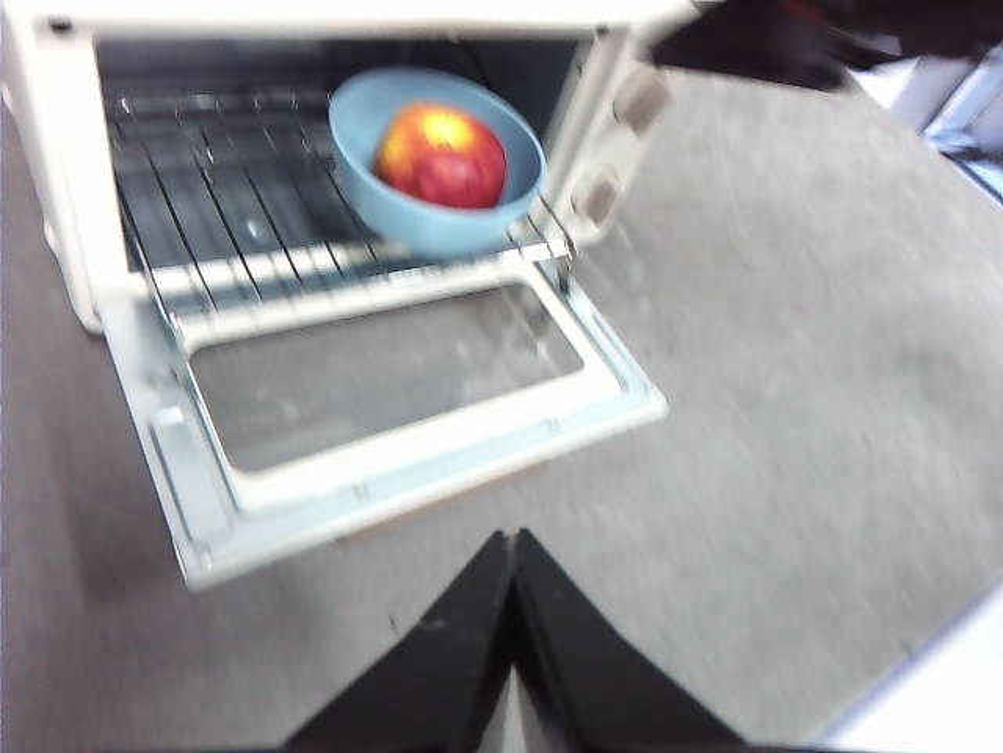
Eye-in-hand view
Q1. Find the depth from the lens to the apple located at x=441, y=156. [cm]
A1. roughly 37.3 cm

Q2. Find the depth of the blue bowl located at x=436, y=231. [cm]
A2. roughly 37.8 cm

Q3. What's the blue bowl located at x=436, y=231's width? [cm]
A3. roughly 11.7 cm

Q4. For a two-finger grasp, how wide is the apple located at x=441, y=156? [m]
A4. roughly 0.067 m

